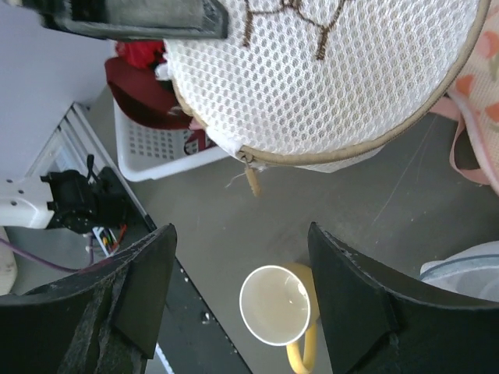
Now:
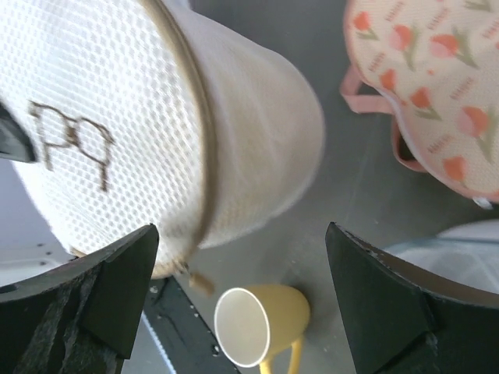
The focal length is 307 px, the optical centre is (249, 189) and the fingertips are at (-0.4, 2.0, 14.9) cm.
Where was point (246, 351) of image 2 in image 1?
[277, 328]
